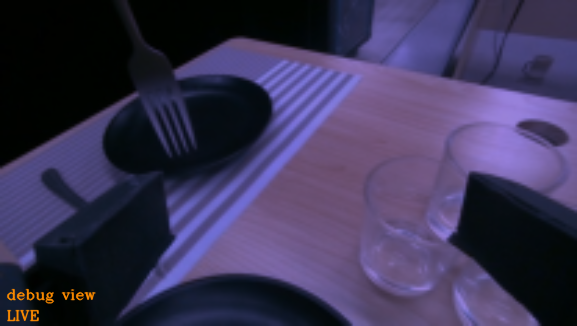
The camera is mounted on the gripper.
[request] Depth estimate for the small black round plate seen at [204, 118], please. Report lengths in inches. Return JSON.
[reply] {"value_in": 15.9}
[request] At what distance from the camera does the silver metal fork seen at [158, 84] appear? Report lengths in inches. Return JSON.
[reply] {"value_in": 6.6}
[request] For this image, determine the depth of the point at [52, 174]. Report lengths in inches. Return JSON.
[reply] {"value_in": 13.7}
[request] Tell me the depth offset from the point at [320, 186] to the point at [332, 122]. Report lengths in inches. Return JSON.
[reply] {"value_in": 3.0}
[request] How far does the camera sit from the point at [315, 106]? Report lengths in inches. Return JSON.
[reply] {"value_in": 16.4}
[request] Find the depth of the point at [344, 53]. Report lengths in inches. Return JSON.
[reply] {"value_in": 69.2}
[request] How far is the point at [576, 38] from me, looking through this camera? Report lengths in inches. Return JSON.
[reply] {"value_in": 46.7}
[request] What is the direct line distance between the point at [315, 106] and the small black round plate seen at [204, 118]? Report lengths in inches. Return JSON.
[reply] {"value_in": 6.0}
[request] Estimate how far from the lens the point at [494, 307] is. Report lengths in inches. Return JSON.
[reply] {"value_in": 7.7}
